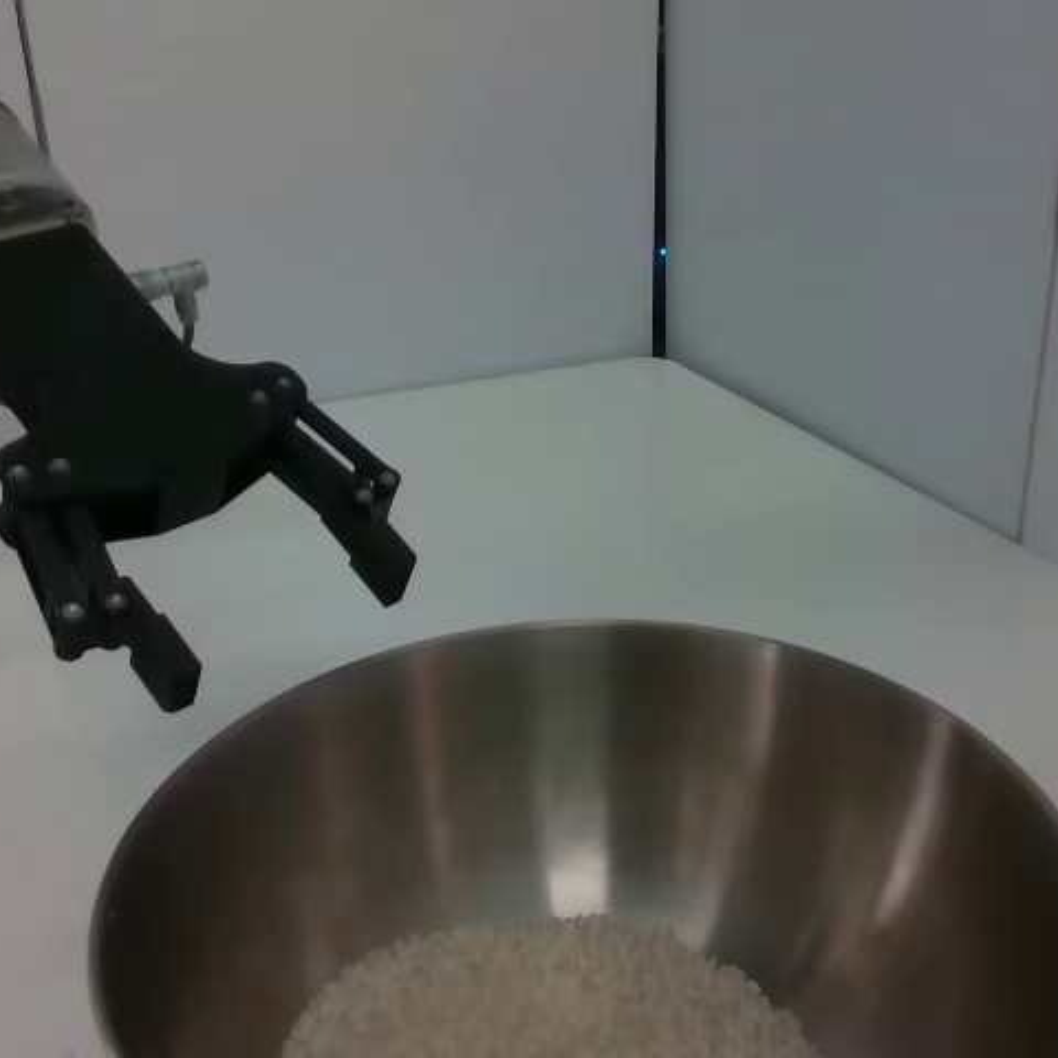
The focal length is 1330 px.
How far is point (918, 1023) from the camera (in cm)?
34.1
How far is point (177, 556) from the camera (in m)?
0.675
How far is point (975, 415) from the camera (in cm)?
67.8
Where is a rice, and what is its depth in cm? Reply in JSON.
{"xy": [552, 995], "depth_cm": 37.2}
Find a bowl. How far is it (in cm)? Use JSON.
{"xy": [706, 752], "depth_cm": 40.4}
